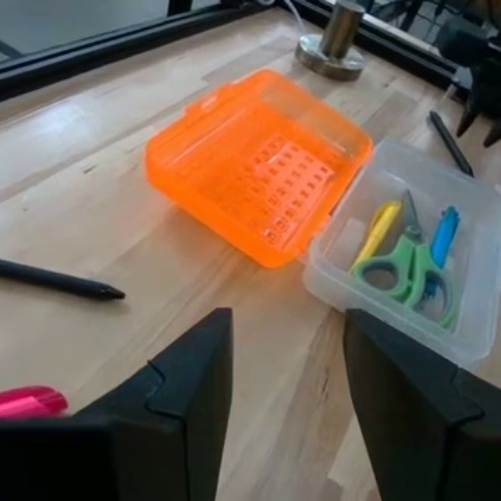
Which way, and how far, should the hand shift sideways to be centered on the blue pen at (444,233)?
a) right: 156 millimeters b) left: 156 millimeters
a)
Tell me whether the jaws would still fall short of the yellow pen at (376,233) once pushed 100 millimeters along their axis.
a) Yes b) No
a)
How big is the sideways gap from the hand to the yellow pen at (376,233), and which way?
a) right: 89 millimeters b) left: 89 millimeters
a)
How far forward of the tool tip is the blue pen at (444,233), along the tool axis?
a) 281 millimeters b) 145 millimeters c) 75 millimeters
a)
